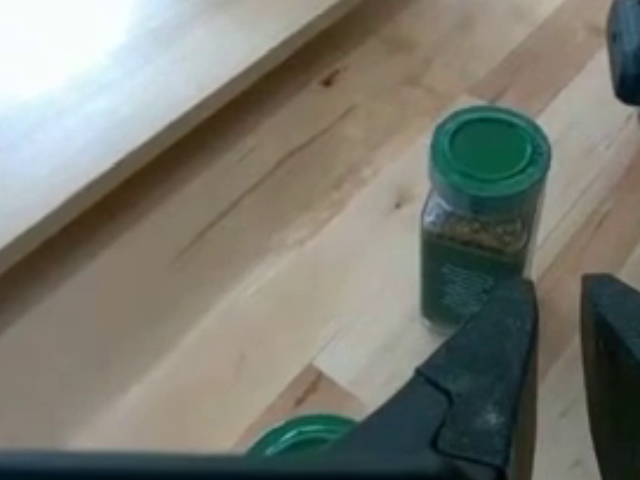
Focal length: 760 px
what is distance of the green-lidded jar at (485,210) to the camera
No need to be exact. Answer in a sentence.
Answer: The green-lidded jar at (485,210) sits about 0.27 m away.
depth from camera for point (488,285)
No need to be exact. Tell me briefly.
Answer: 0.31 m or so.
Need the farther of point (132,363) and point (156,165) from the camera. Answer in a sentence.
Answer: Point (156,165) is deeper.
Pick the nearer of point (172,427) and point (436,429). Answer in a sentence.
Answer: I'd say point (436,429).
